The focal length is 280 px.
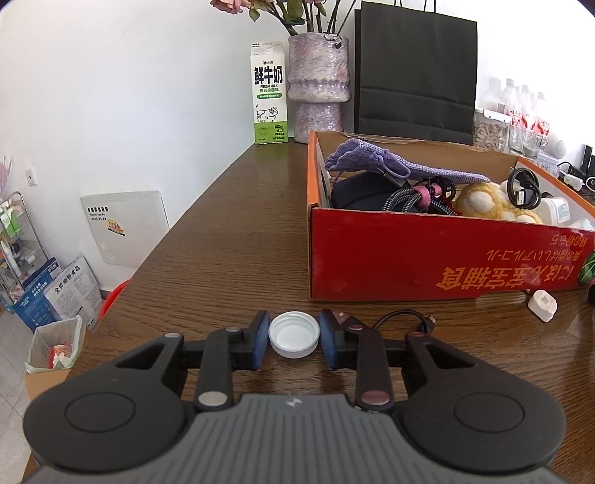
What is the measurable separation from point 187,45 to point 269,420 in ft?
2.545

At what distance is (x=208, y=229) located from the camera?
275mm

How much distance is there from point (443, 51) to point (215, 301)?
1.944ft

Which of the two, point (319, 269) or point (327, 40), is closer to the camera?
point (319, 269)

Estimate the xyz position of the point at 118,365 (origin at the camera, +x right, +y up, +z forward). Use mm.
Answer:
(-56, -37, 69)

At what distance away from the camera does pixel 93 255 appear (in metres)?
1.005

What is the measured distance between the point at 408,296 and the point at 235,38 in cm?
67.0

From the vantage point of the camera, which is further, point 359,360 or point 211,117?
point 211,117

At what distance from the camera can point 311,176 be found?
7.21 inches

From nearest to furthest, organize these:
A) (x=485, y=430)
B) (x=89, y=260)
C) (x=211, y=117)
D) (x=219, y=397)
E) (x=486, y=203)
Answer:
(x=485, y=430) → (x=219, y=397) → (x=486, y=203) → (x=211, y=117) → (x=89, y=260)

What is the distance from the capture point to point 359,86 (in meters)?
0.468

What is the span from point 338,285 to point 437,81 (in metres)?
0.511

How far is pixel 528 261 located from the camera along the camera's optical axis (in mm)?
150

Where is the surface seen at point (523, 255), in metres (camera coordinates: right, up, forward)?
(0.161, -0.004, 0.147)

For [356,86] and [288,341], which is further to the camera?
[356,86]

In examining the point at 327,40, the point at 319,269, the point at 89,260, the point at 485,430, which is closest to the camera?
the point at 485,430

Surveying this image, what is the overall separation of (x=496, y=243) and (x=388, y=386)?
0.137m

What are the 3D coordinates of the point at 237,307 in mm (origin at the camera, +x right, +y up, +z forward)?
(-40, -40, 187)

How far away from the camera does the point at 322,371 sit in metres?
0.144

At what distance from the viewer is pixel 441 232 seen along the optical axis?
14.3 centimetres

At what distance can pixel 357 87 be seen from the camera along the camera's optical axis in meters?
0.478

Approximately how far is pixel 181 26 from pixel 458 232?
0.763 meters

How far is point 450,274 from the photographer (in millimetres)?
162
